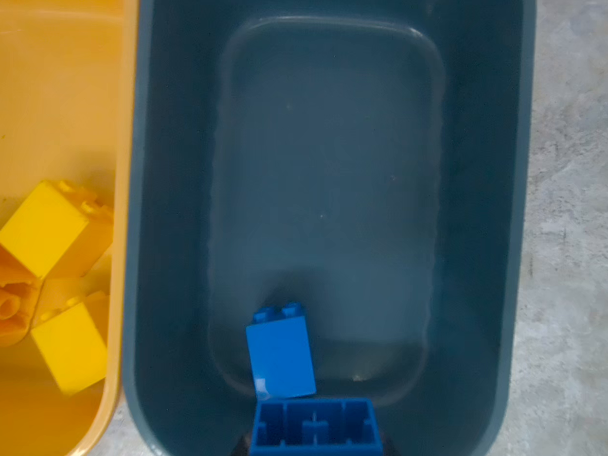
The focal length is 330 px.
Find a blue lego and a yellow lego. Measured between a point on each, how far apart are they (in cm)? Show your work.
Blue lego: at (277, 333), depth: about 17.0 cm
Yellow lego: at (56, 234), depth: about 17.0 cm
Gap across the image: about 12.4 cm
Depth gap = 17.0 - 17.0 = 0.0 cm
Distance = sqrt(gap across the image^2 + depth gap^2) = sqrt(12.4^2 + 0.0^2) = 12.4 cm
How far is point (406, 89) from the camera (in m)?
0.196
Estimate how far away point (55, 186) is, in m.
0.172
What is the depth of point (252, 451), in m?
0.080
